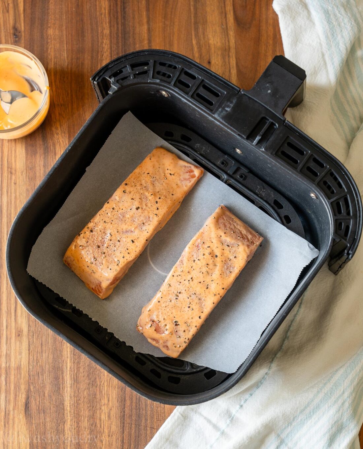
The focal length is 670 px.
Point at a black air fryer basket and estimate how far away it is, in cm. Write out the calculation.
Position in the image: (222, 152)
Opposite edges: (71, 343), (303, 71)
Size in the image = sqrt((303 - 71)^2 + (343 - 71)^2) = 358 px
Real size ≈ 32.9 cm
Depth = focal length * real size / size in the image = 670 * 32.9 / 358 = 61.6 cm
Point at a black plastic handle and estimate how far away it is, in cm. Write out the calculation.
Position in the image: (280, 86)
Opposite edges: (262, 103), (299, 67)
Size in the image = sqrt((299 - 262)^2 + (103 - 67)^2) = 52 px
Real size ≈ 4.6 cm
Depth = focal length * real size / size in the image = 670 * 4.6 / 52 = 59.3 cm
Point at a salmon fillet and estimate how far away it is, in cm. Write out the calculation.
Position in the image: (198, 281)
Opposite edges: (154, 345), (240, 221)
Size in the image = sqrt((240 - 154)^2 + (345 - 221)^2) = 151 px
Real size ≈ 14.6 cm
Depth = focal length * real size / size in the image = 670 * 14.6 / 151 = 64.8 cm
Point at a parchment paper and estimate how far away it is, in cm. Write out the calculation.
Position in the image: (166, 251)
Opposite edges: (63, 204), (279, 307)
Size in the image = sqrt((279 - 63)^2 + (307 - 204)^2) = 239 px
Real size ≈ 23.5 cm
Depth = focal length * real size / size in the image = 670 * 23.5 / 239 = 65.9 cm
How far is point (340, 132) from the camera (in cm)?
68.0
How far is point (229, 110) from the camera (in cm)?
59.9
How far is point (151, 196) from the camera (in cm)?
65.9
